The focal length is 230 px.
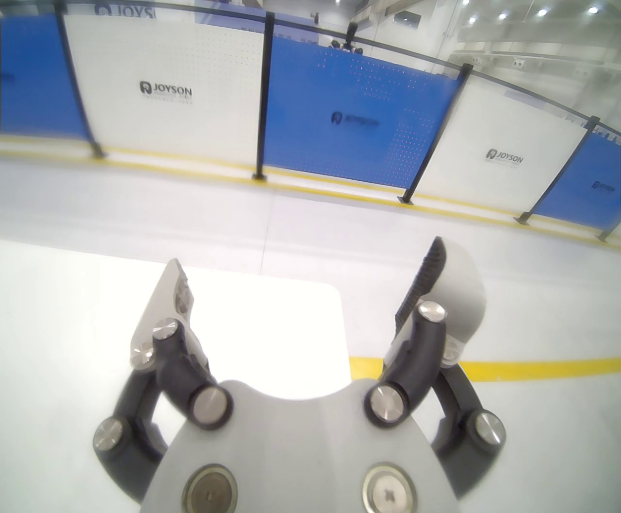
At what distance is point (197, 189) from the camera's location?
5.918 ft

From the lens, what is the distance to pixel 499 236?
2.049 metres

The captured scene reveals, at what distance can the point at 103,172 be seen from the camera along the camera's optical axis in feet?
5.860

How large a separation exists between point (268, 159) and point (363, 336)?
1.639 m

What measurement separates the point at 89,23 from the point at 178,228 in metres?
1.575

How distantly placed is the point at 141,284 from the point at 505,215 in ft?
10.253

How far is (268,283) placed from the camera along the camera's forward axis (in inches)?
18.65

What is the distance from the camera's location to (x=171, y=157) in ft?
6.713

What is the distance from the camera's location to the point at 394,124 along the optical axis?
1877 mm

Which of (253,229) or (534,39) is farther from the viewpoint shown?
(534,39)

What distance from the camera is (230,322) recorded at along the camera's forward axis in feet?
1.304

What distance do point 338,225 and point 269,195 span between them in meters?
0.620

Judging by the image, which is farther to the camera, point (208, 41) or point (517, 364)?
point (208, 41)

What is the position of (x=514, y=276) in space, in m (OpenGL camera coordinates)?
(1.493, -0.214, -1.661)

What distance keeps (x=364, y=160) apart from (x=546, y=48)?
199.5 centimetres

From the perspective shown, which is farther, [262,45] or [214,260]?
[262,45]

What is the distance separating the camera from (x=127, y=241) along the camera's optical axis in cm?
133.4

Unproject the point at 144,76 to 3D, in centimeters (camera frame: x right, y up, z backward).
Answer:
(-123.2, 126.6, -162.0)

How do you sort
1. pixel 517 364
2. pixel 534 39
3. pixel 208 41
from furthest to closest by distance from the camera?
pixel 534 39
pixel 208 41
pixel 517 364

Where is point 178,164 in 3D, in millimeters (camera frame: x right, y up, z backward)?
(-1159, 728, -2014)

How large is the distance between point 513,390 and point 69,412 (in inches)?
60.31

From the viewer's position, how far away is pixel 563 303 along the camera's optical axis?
1.532m

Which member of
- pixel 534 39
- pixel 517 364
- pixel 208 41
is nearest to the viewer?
pixel 517 364
